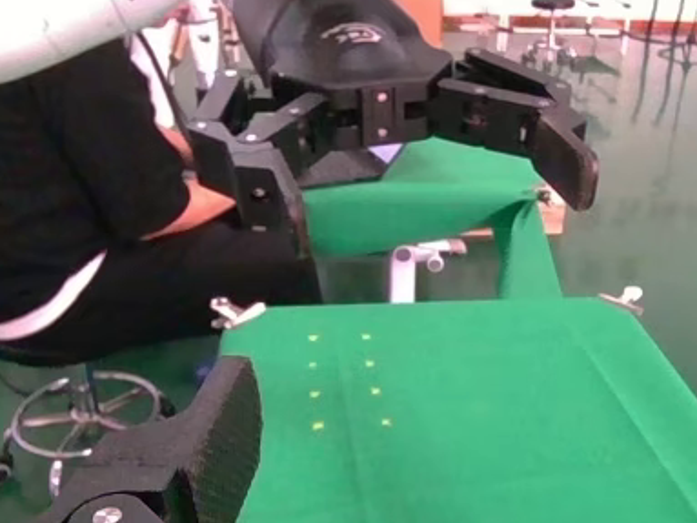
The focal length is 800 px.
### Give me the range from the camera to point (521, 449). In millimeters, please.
approx. 849 mm

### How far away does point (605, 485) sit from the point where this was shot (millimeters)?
approx. 783 mm

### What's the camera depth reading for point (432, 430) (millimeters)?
approx. 888 mm

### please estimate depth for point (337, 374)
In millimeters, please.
approx. 1006 mm

